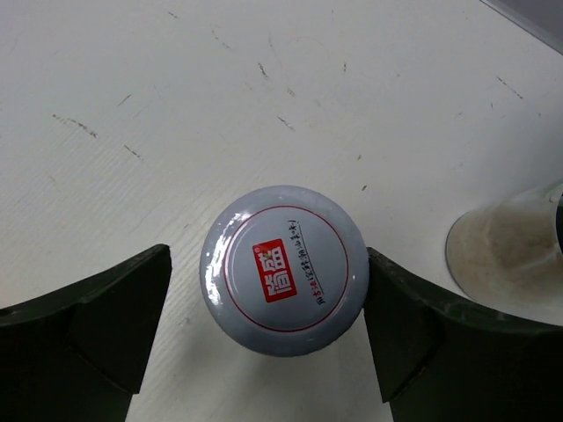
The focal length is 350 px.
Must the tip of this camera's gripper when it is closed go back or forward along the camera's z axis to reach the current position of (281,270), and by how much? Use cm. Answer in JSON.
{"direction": "back", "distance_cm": 3.5}

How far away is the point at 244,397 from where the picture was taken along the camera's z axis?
198 mm

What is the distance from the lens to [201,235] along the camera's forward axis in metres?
0.217

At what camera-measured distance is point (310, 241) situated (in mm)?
116

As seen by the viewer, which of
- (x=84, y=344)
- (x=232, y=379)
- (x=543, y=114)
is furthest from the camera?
(x=543, y=114)

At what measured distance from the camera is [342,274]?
11.6 centimetres

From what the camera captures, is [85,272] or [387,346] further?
[85,272]

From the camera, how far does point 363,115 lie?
244mm

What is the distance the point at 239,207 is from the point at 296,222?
0.067 feet

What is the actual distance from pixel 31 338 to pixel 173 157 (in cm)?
17.5

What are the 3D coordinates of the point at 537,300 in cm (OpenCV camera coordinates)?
(13.1, 4.3, 17.0)

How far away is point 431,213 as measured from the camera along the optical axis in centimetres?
23.1

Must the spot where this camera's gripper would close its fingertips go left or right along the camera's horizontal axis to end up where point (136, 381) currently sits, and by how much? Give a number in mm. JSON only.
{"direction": "left", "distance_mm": 40}

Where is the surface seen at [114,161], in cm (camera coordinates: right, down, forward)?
(-10.4, -3.5, 22.4)

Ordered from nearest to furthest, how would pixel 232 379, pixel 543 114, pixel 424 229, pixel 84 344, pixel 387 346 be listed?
pixel 84 344
pixel 387 346
pixel 232 379
pixel 424 229
pixel 543 114

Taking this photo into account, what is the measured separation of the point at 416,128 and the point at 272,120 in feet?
0.337

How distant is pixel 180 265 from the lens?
8.35 inches

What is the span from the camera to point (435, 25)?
0.265 m

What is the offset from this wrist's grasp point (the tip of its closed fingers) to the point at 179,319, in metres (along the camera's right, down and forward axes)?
(-0.052, 0.046, 0.055)

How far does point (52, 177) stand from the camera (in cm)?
21.9

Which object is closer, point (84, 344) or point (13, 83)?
point (84, 344)

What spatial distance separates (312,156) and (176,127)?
9.4cm

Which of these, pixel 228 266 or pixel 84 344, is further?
pixel 228 266

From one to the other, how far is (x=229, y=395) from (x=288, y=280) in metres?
0.122

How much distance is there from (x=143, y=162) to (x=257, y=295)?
0.494 ft

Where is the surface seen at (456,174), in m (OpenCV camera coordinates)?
(0.127, -0.028, 0.238)

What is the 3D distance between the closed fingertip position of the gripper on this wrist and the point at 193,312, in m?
0.083
